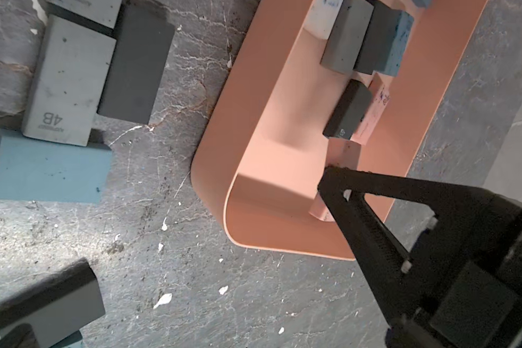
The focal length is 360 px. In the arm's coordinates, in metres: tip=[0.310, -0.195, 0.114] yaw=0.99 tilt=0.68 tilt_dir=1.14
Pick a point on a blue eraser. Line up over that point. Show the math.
Blue eraser: pixel (37, 171)
Spot straight below the gripper: (91, 205)
Gap right in the picture ~ -0.019 m
Gap up in the picture ~ 0.021 m
Picture right, in the arm's axes = (cos(yaw), sin(yaw)) = (cos(0.99), sin(0.99)) = (0.549, 0.836)
Picture up, in the arm's axes = (-sin(yaw), cos(yaw)) = (-0.836, 0.549)
Move = gap right * picture right + gap up * picture up = -0.019 * (0.549, 0.836) + 0.021 * (-0.836, 0.549) = (-0.028, -0.004) m
New position = tip + move = (0.310, -0.195) + (-0.028, -0.004) = (0.282, -0.199) m
Length of the move = sqrt((-0.028)**2 + (-0.004)**2) = 0.028 m
Already lined up (within 0.02 m)? 0.028 >= 0.02, so no
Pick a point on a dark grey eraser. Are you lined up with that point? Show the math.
Dark grey eraser: pixel (143, 34)
Spot straight below the gripper: (91, 205)
Gap right in the picture ~ 0.031 m
Gap up in the picture ~ 0.068 m
Picture right, in the arm's axes = (cos(yaw), sin(yaw)) = (cos(0.99), sin(0.99)) = (0.549, 0.836)
Picture up, in the arm's axes = (-sin(yaw), cos(yaw)) = (-0.836, 0.549)
Move = gap right * picture right + gap up * picture up = 0.031 * (0.549, 0.836) + 0.068 * (-0.836, 0.549) = (-0.040, 0.063) m
New position = tip + move = (0.310, -0.195) + (-0.040, 0.063) = (0.270, -0.132) m
Length of the move = sqrt((-0.040)**2 + 0.063**2) = 0.075 m
Lined up (within 0.02 m)? 0.075 >= 0.02, so no
